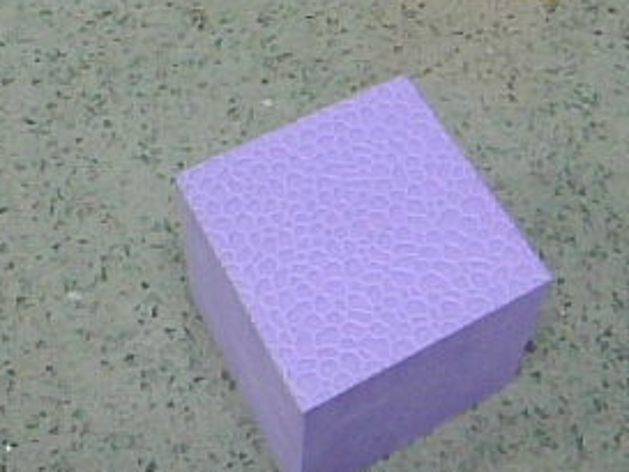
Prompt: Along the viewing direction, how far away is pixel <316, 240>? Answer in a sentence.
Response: The camera's distance to pixel <316, 240> comes out to 24.1 centimeters.

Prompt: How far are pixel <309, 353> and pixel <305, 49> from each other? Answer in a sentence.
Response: The straight-line distance between pixel <309, 353> and pixel <305, 49> is 13.5 centimeters.

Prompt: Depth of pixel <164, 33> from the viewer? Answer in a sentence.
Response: Pixel <164, 33> has a depth from the camera of 34.0 centimeters.

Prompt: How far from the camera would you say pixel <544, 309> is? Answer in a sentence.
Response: The camera depth at pixel <544, 309> is 30.0 centimeters.

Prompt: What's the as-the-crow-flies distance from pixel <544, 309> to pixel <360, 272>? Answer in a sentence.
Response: The 3D distance between pixel <544, 309> and pixel <360, 272> comes to 8.1 centimeters.

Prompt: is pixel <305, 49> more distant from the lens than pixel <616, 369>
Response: yes

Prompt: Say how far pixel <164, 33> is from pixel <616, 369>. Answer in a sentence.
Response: Between pixel <164, 33> and pixel <616, 369>, the distance is 16.1 centimeters.

